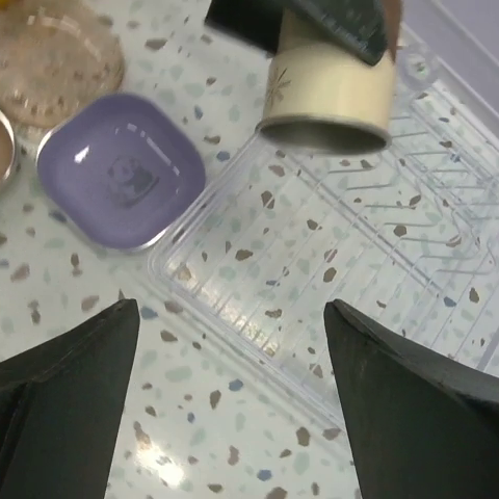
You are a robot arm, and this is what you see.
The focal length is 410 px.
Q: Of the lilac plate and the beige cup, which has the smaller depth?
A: the beige cup
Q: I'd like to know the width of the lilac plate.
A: approximately 14.1 cm
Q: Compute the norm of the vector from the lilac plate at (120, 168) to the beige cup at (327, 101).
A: approximately 28.8 cm
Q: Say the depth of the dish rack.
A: approximately 51.7 cm
